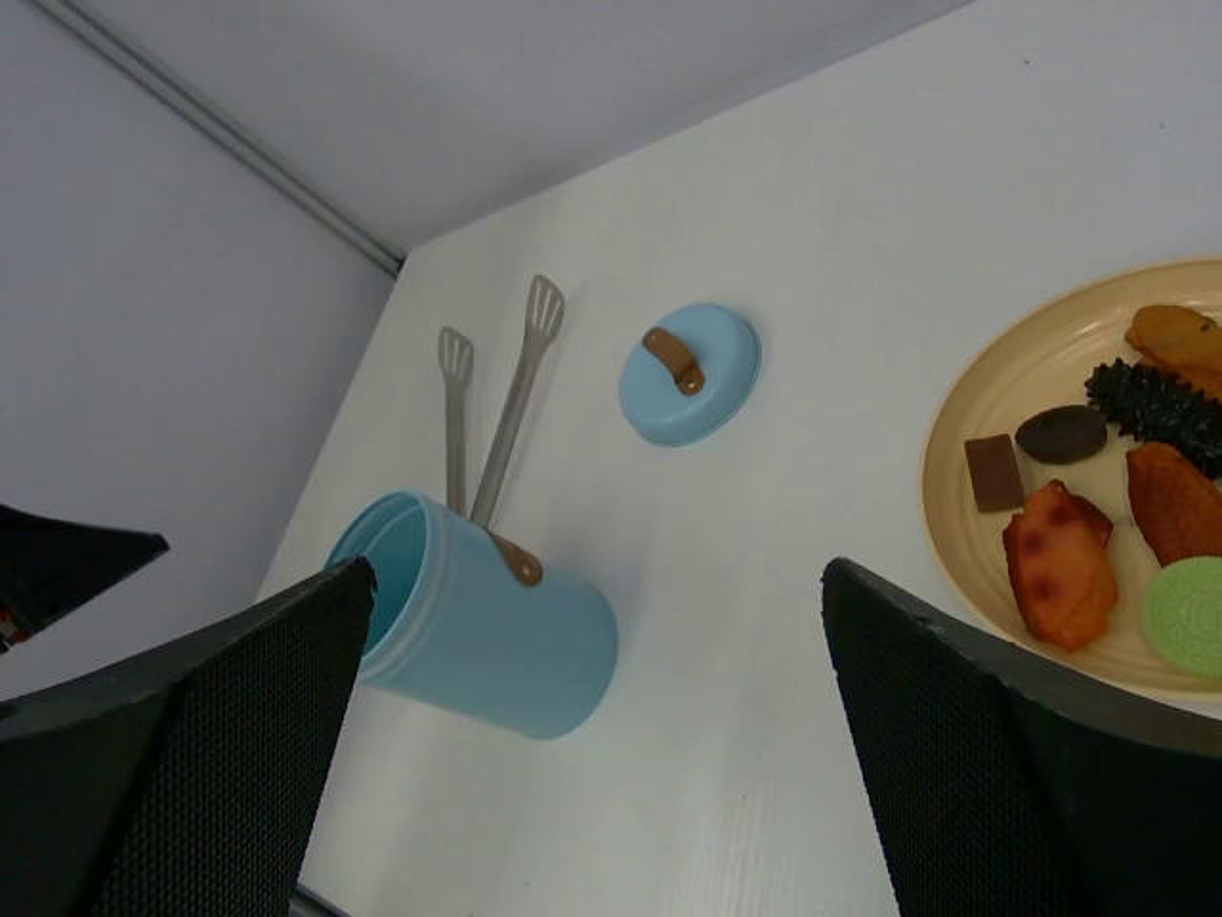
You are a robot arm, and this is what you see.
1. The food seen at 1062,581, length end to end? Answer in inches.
2.9
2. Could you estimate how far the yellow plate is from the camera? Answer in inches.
14.6
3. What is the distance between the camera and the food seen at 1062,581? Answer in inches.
12.0
